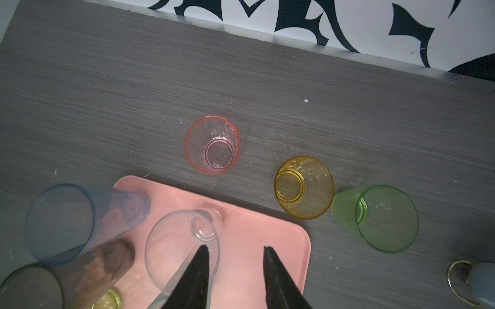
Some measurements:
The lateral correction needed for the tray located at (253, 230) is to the right.
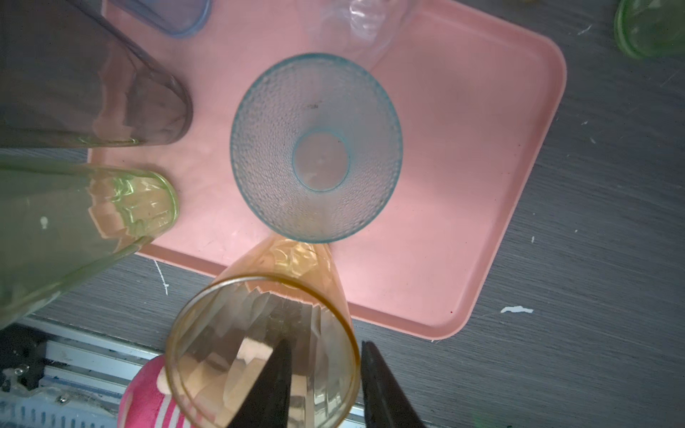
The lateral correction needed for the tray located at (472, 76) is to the right.
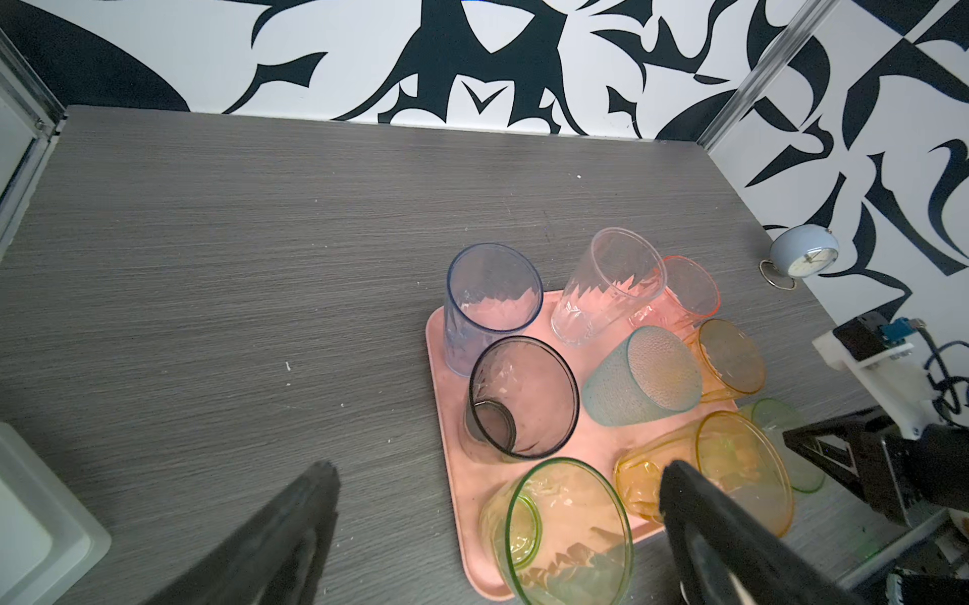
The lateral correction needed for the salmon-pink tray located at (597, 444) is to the right.
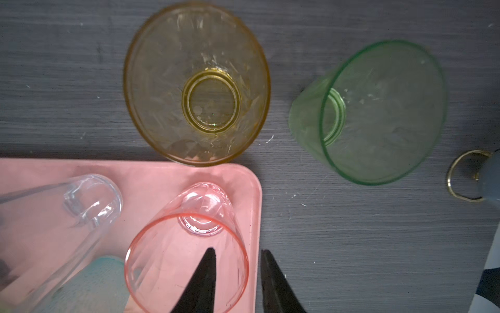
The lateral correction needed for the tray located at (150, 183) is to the left.
